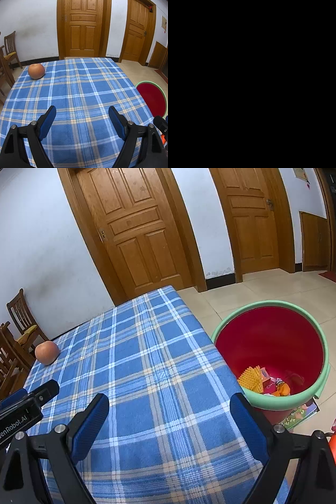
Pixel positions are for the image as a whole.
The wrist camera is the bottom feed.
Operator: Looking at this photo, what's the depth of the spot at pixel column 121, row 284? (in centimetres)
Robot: 176.4 centimetres.
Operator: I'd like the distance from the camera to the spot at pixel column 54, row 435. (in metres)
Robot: The camera is 0.057 metres from the spot at pixel column 54, row 435.
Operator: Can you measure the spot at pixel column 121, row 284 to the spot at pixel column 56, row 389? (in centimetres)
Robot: It comes to 178.9 centimetres.
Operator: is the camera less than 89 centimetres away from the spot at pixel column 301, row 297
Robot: Nope.
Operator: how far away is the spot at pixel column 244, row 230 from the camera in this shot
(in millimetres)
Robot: Around 1485 millimetres.
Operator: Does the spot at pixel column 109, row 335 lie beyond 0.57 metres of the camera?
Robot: Nope.
